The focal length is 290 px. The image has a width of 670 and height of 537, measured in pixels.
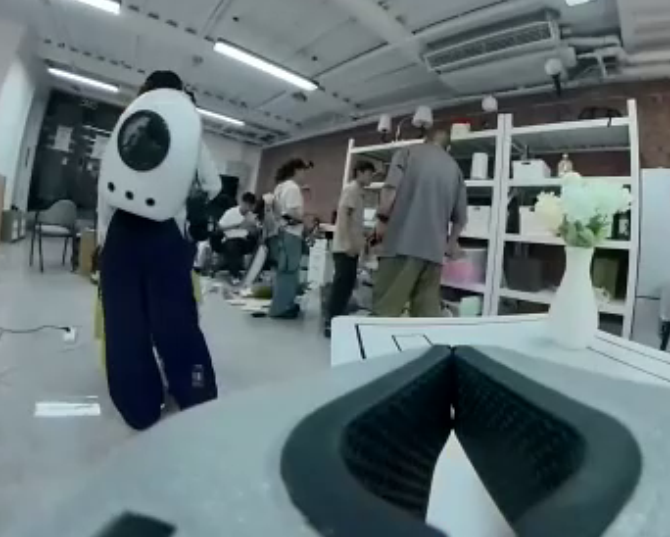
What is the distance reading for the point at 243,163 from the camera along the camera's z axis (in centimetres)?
582.5

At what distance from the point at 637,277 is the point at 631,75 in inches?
72.29

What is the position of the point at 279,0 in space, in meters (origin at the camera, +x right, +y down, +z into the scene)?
(-0.754, -2.418, 2.240)

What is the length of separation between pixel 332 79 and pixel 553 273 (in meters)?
3.739

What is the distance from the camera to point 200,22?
2.772m

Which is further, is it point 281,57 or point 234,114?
point 234,114

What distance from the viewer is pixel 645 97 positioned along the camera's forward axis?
1285mm

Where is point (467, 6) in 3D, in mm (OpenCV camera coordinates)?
(931, -2185, 1692)

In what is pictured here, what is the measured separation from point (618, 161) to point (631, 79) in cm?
85.0

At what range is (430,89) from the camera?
10.595 feet

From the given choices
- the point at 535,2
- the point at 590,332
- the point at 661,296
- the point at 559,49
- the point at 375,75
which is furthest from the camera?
the point at 375,75

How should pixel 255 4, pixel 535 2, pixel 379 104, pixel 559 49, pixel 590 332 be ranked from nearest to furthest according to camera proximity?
pixel 590 332
pixel 535 2
pixel 559 49
pixel 255 4
pixel 379 104

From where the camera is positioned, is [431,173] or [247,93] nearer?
[431,173]

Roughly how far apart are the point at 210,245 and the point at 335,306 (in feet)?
10.280

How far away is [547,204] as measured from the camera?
0.454 m

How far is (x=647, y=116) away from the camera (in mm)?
1313

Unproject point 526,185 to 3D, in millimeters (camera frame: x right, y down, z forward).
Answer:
(1382, -589, 1802)

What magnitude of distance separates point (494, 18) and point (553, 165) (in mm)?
1491

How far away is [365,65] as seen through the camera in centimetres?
314.3

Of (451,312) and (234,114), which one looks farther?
(234,114)

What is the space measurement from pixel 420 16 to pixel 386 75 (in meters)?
1.271

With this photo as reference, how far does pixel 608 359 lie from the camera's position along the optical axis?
37.6 centimetres

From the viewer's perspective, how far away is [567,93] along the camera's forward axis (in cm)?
187.5
